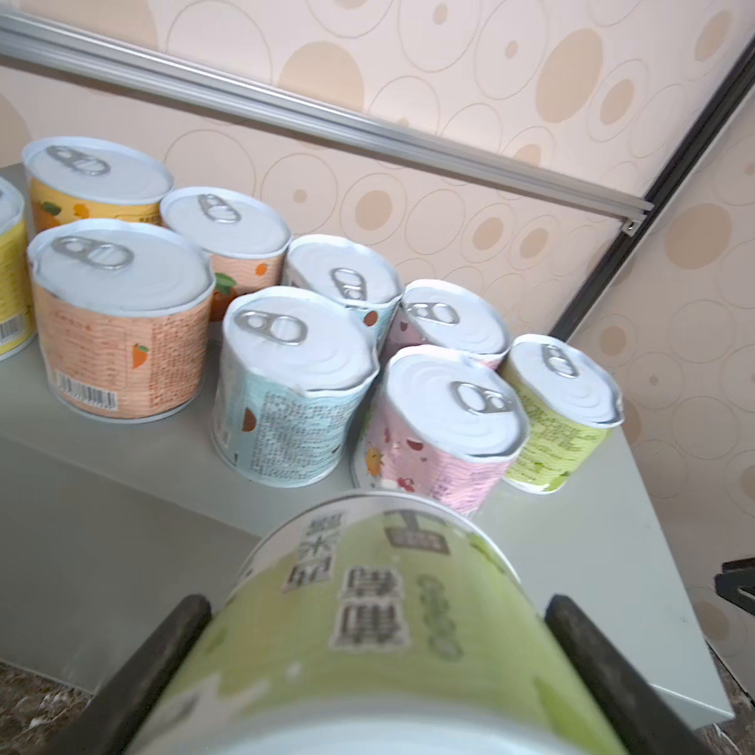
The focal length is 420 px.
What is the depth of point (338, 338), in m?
0.208
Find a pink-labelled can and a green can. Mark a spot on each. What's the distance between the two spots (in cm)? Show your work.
Pink-labelled can: at (445, 423), depth ~ 18.9 cm
Green can: at (567, 391), depth ~ 24.4 cm
Difference across the image ~ 8.0 cm
Depth difference = 24.4 - 18.9 = 5.5 cm
Distance = sqrt(difference across the image**2 + depth difference**2) = sqrt(8.0**2 + 5.5**2) = 9.7 cm
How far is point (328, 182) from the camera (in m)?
0.568
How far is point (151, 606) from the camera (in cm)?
24.1
